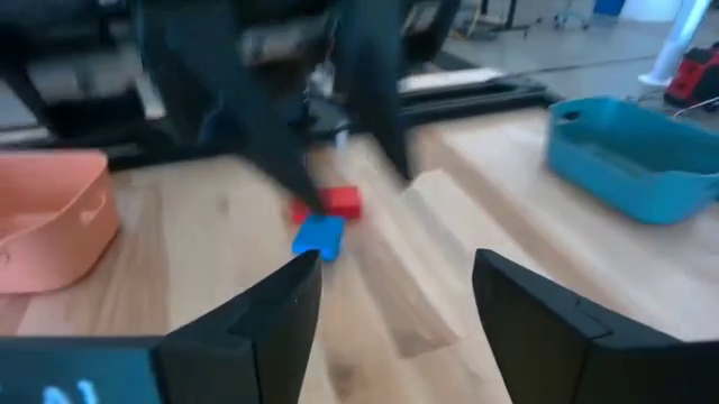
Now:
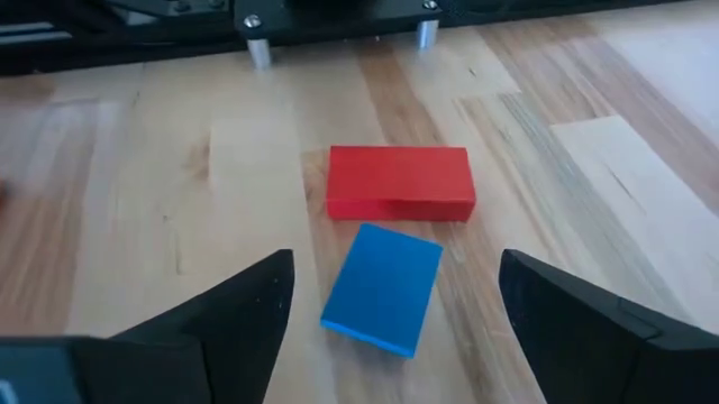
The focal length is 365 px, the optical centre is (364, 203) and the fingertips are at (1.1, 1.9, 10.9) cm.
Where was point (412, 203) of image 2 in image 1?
[332, 209]
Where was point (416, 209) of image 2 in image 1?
[334, 211]
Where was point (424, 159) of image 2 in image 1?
[338, 192]
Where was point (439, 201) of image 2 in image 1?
[345, 205]
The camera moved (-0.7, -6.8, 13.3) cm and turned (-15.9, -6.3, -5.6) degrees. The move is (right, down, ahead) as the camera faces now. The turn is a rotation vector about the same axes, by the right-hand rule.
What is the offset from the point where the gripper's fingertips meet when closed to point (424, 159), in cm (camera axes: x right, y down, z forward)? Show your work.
Same point in image 1: (338, 192)
Lens distortion: small
Without the rotation = (338, 192) rotated by (15.9, 6.3, 5.6) degrees = (384, 87)
Disparity in y = 87 - 159 = -72 px
Pixels from centre = 87 - 203 = -116 px
Depth = (focal length × move down - pixels from centre × move ahead) / disparity = (365 × (-6.8) - (-116) × 13.3) / (-72) = (-2482 - (-1542.8)) / (-72) = -939.2 / (-72) = 13.0 cm
Right of the camera = (x - centre x) × depth / focal length = (424 - 364) × 13.0 / 365 = 2.1 cm
Down from the camera = (y - centre y) × depth / focal length = (159 - 203) × 13.0 / 365 = -1.6 cm
From the fingertips = (right, down, depth) - fingertips = (2.1, -1.6, 13.0) - (1.1, 1.9, 10.9) = (1.0, -3.5, 2.1) cm
If I closed now, would that point be between the fingertips? no
